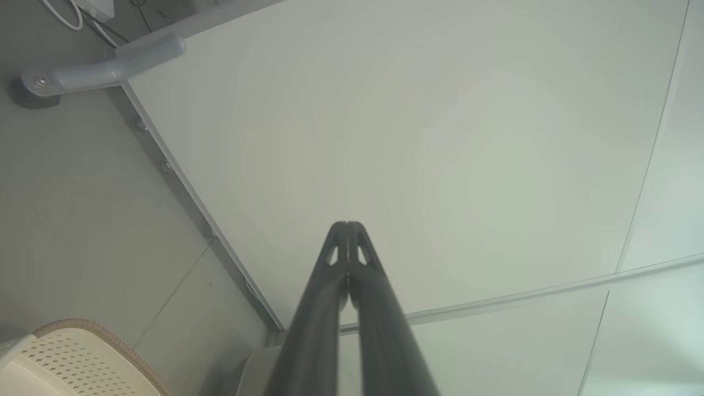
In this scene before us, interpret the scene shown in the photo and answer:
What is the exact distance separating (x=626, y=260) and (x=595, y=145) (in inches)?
17.41

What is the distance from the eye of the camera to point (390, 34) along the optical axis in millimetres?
525

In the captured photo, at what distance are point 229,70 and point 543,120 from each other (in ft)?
2.322

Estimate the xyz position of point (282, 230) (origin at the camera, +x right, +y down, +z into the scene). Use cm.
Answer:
(-20.1, 6.0, 77.7)

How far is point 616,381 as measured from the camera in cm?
113.3

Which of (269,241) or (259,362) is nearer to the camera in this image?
(259,362)

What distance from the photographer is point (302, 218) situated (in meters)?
0.754

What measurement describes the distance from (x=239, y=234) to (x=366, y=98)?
52.0 centimetres

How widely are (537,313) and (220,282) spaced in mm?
1065

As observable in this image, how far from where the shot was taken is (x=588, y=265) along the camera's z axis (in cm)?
82.2

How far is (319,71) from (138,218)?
534 mm

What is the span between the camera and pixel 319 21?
20.19 inches

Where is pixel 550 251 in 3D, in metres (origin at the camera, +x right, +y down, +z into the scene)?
(0.602, 0.125, 0.800)

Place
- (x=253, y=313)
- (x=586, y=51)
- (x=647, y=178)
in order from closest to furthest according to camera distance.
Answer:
(x=586, y=51) → (x=647, y=178) → (x=253, y=313)

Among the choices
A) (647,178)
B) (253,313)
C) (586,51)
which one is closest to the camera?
(586,51)

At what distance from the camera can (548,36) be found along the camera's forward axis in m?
0.521

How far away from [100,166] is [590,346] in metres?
1.648

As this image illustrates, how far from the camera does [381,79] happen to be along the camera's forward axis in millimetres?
567

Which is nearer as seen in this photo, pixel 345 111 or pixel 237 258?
pixel 345 111

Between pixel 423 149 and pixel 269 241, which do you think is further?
pixel 269 241

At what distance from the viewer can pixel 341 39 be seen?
529mm

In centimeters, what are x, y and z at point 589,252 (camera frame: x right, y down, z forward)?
(72.5, 12.9, 79.5)

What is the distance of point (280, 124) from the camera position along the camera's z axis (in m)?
0.616
